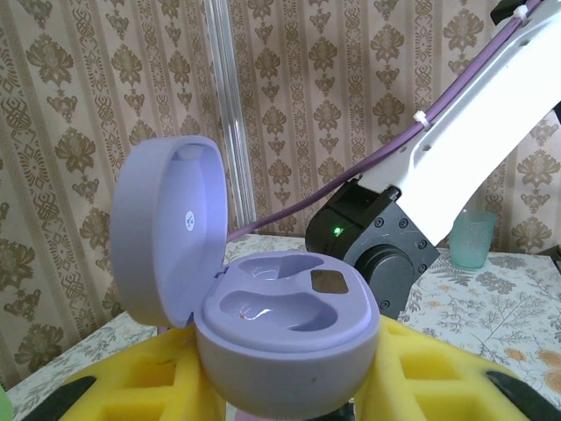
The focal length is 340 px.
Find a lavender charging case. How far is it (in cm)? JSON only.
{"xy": [261, 337], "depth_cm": 5.8}
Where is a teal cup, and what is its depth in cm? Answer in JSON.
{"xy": [474, 225], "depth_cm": 59.6}
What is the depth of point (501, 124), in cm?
22.5
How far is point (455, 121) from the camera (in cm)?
21.9
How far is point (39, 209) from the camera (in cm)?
50.3
